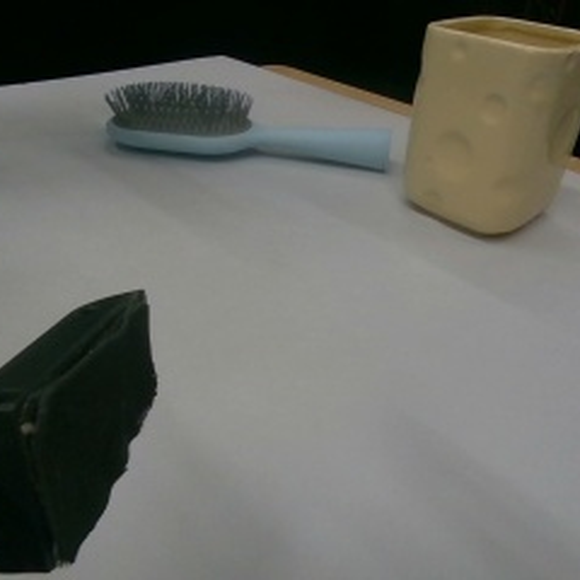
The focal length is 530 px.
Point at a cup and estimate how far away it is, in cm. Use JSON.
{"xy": [508, 78], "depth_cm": 26.9}
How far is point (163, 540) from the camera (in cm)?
15.9
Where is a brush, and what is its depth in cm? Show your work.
Position in the image: (180, 117)
Opposite edges: (115, 111), (390, 135)
Apparent size = √((390 − 115)² + (135 − 111)²) = 276 px
Actual size ≈ 20.9 cm
Distance = focal length × actual size ÷ apparent size = 530 × 20.9 ÷ 276 = 40.1 cm
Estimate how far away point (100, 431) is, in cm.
7.3
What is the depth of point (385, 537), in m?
0.164
